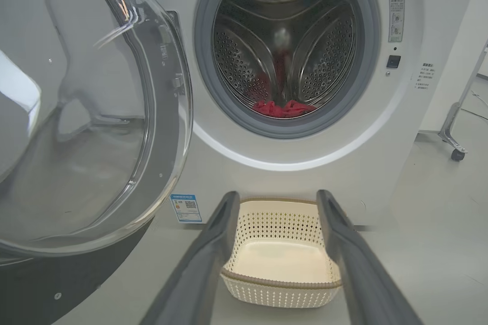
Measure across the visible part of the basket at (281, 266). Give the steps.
True span ~ 22.4 cm
Endpoints: (279, 306), (286, 200)
Span in pixels = sqrt((286 - 279)**2 + (306 - 200)**2) = 106 px
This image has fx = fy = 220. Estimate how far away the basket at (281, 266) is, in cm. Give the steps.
Depth = focal length * true span / span in pixels = 220 * 22.4 / 106 = 46.5 cm
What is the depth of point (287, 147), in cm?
47.5
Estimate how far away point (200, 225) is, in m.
0.594
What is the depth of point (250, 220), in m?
0.557
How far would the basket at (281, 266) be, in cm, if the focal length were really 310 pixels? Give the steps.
Depth = focal length * true span / span in pixels = 310 * 22.4 / 106 = 65.5 cm
